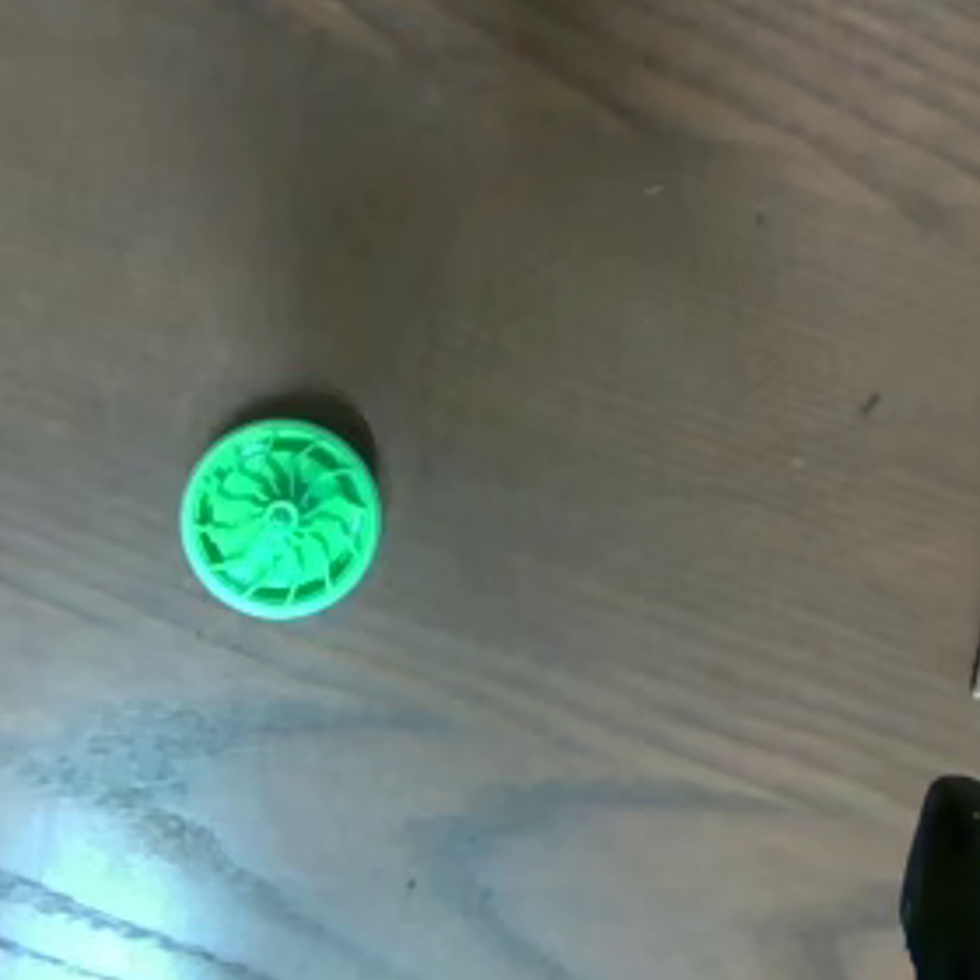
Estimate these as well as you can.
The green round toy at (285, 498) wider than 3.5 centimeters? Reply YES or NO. YES.
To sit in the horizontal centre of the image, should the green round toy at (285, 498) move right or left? Right.
